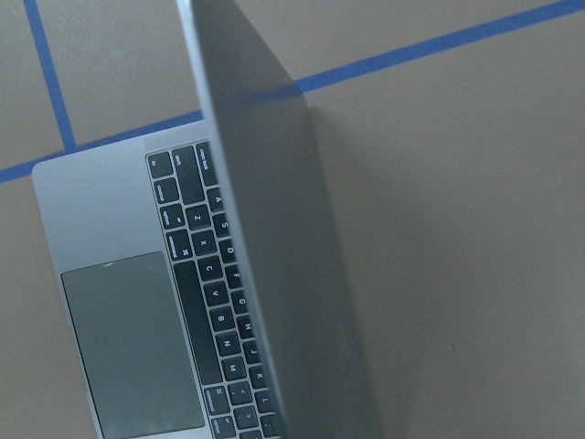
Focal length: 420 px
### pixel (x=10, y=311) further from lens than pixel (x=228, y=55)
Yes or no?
Yes.

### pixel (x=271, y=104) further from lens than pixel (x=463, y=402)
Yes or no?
No.

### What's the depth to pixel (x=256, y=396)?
Depth: 316mm.

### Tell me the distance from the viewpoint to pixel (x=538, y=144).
It's roughly 289mm from the lens.

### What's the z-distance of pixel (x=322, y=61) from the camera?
303mm, roughly.

